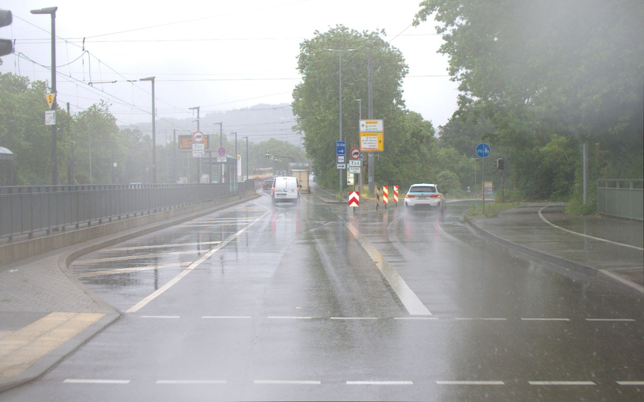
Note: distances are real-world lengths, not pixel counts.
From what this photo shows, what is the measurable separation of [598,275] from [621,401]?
35.2 ft

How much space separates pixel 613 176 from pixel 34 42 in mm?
40355

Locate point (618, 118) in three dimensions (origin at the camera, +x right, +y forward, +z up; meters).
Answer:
(10.31, 39.71, 2.70)

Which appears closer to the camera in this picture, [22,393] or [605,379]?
[22,393]

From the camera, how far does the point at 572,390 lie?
332 inches

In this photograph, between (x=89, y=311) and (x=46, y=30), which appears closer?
(x=46, y=30)

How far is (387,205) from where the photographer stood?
60.8 meters

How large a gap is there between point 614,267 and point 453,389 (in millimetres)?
10401

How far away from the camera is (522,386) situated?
857cm

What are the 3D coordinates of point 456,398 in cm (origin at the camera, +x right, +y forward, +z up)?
(97, 817, -142)

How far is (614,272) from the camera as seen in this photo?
694 inches

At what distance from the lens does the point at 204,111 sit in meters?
55.7

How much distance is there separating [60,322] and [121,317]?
2.63ft

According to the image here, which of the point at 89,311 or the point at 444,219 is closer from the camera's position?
the point at 89,311

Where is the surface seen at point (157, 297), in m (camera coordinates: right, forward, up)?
(-2.09, 14.78, -1.28)

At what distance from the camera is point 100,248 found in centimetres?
2375

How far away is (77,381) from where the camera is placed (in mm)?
8654

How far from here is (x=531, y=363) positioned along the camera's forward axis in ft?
31.7

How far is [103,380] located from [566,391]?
3.45 metres

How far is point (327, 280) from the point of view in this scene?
5674 cm

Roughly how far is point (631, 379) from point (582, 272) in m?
11.0

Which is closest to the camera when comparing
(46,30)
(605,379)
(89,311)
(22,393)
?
(22,393)

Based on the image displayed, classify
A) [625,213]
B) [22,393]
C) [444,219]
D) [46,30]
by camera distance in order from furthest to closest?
[444,219]
[625,213]
[46,30]
[22,393]
